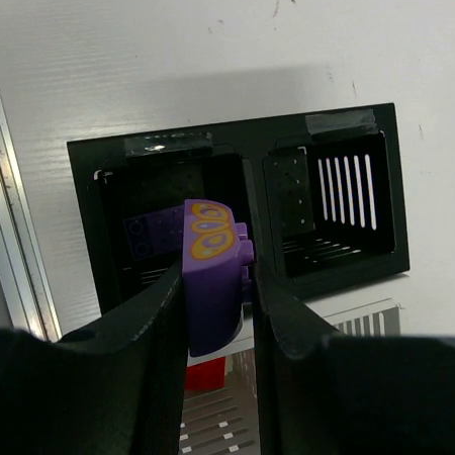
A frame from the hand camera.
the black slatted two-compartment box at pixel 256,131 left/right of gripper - right
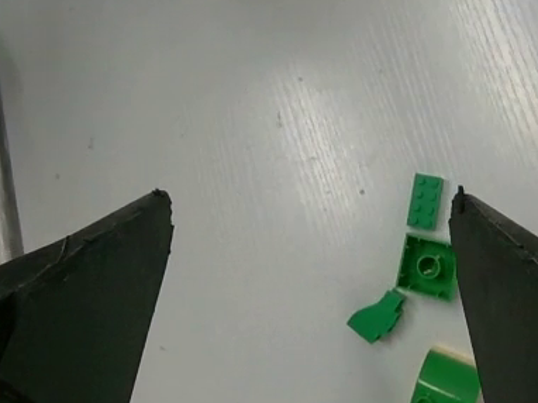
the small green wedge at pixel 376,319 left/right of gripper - right
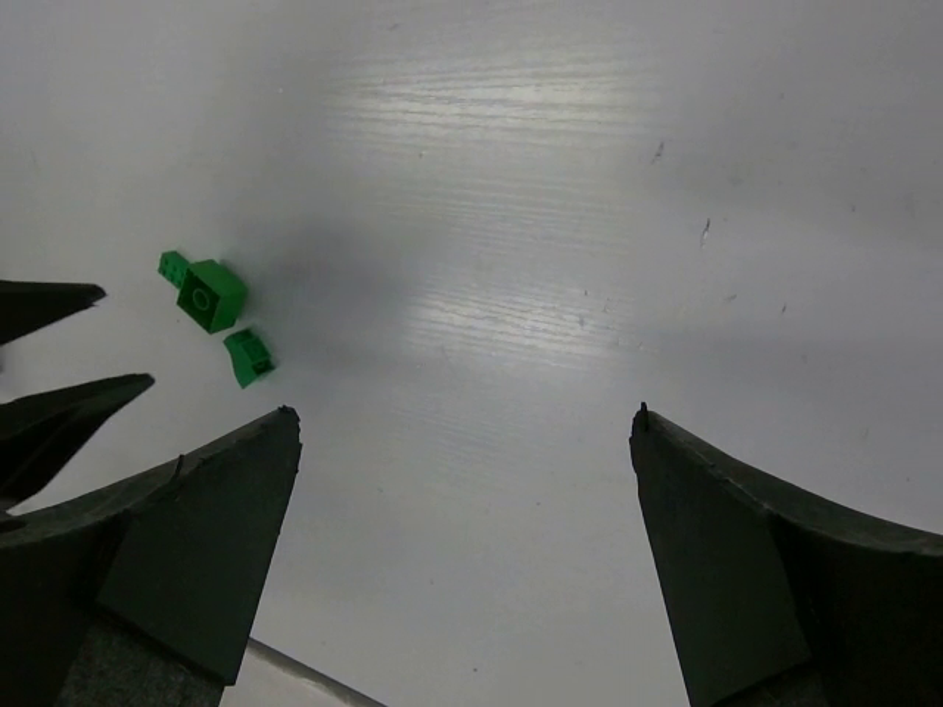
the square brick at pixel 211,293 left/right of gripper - left
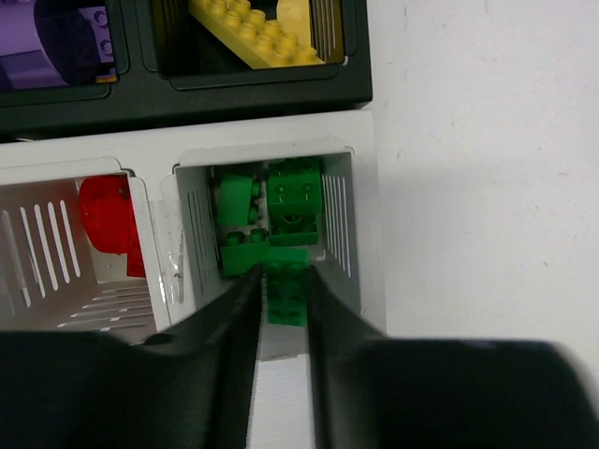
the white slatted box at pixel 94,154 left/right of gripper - left
